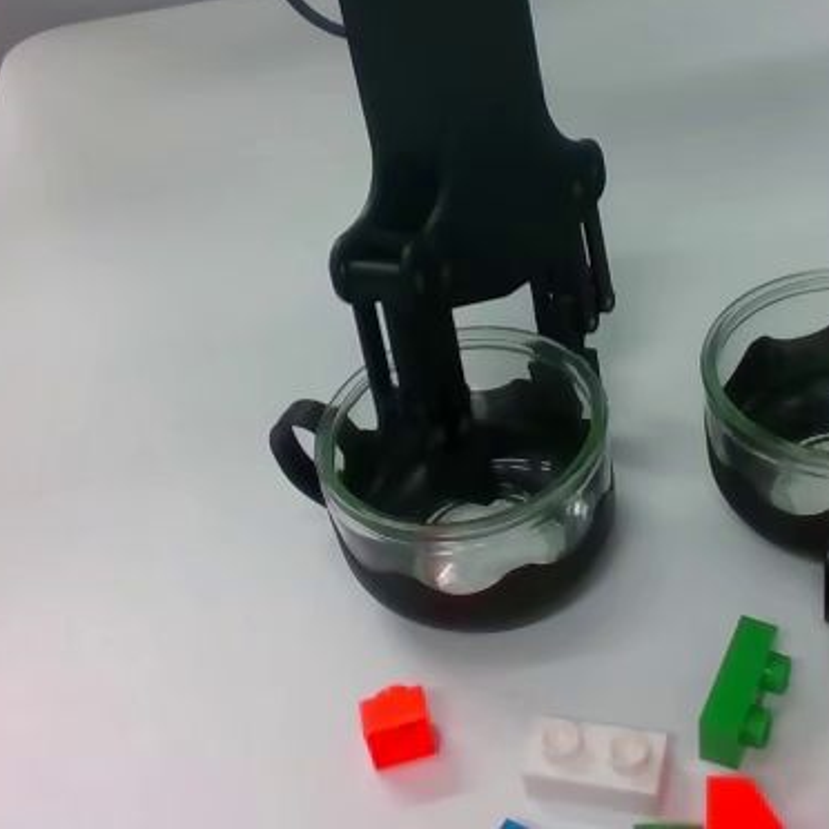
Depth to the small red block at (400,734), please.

~0.316 meters

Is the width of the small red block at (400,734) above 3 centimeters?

No

